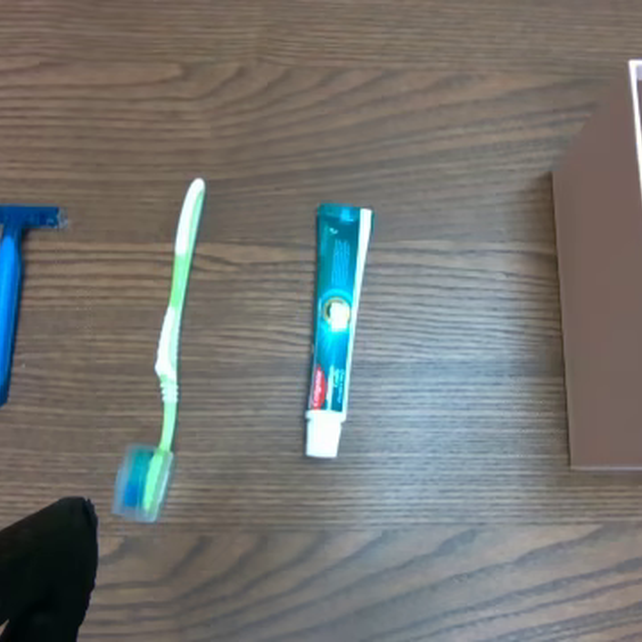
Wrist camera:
If you extend the line from the green toothbrush located at (173, 339) through the blue razor located at (0, 305) beyond the blue razor located at (0, 305), does it keep heading right or left horizontally?
Answer: Left
Would a block dropped immediately to the image-left of the blue razor located at (0, 305) crowd the space between the blue razor located at (0, 305) and the green toothbrush located at (173, 339)?
Answer: No
